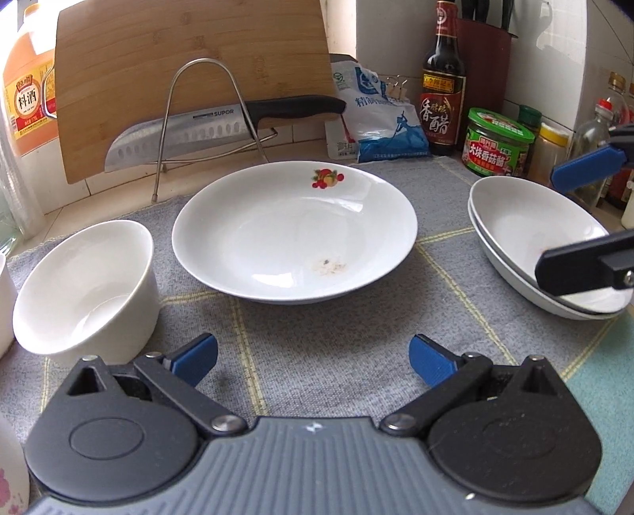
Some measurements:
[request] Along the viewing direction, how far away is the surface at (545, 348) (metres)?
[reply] 0.149 m.
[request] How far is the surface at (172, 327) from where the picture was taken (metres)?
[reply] 0.173 m.
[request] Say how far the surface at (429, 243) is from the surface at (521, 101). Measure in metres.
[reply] 0.382 m.
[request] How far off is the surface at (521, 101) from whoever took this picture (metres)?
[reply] 0.348 m.
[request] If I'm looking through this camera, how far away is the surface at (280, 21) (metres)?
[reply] 0.275 m.
